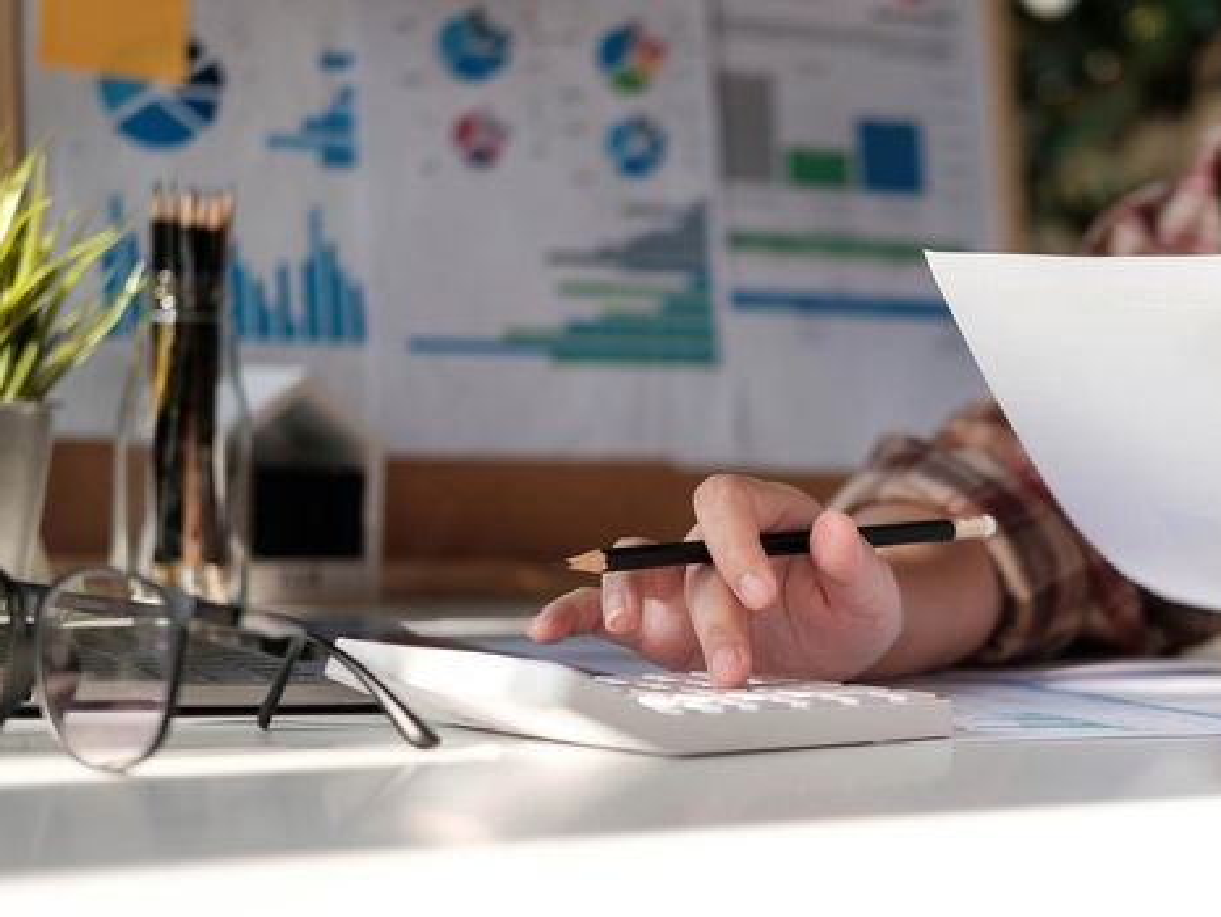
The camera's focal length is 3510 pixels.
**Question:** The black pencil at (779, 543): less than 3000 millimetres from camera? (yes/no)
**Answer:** Yes.

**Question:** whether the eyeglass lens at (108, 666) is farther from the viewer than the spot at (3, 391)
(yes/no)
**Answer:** No.

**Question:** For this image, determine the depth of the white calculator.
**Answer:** 1009 millimetres.

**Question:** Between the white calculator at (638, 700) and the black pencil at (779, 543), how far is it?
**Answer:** 162 millimetres.

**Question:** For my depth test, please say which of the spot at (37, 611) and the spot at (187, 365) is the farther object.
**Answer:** The spot at (187, 365).

